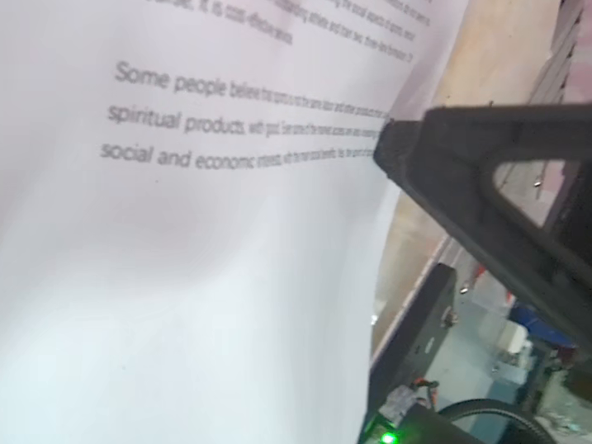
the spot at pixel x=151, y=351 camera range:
12.6 centimetres
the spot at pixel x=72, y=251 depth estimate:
9.5 centimetres
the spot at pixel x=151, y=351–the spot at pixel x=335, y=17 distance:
8.6 centimetres
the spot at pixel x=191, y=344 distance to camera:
13.7 centimetres
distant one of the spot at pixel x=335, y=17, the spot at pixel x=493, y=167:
the spot at pixel x=335, y=17
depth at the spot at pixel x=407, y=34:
18.0 centimetres
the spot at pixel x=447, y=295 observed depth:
35.3 centimetres
